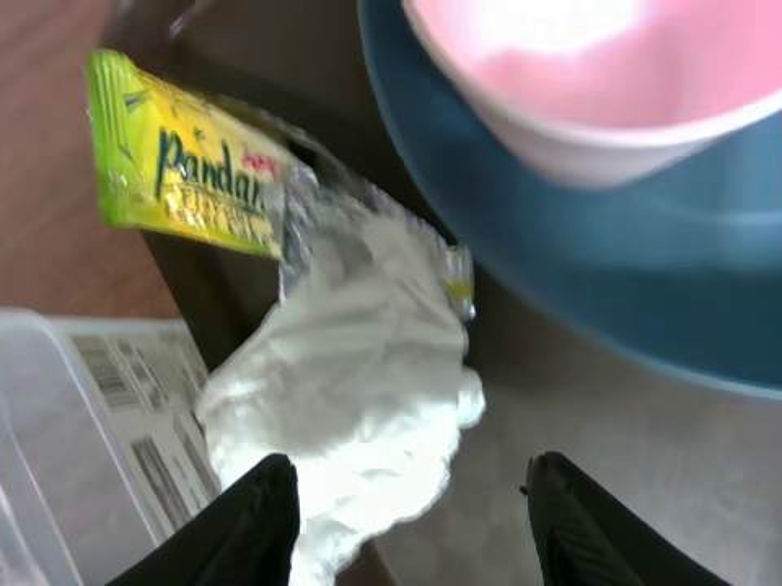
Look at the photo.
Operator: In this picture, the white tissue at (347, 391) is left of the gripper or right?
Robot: To reach the white tissue at (347, 391), the hand has to go left.
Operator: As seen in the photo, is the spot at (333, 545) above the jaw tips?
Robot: No.
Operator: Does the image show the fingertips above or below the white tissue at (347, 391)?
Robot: The fingertips appear below the white tissue at (347, 391) in the image.
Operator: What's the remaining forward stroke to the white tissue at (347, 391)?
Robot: Moving straight along its axis, the tool tip reaches the level of the white tissue at (347, 391) after 2.0 in.
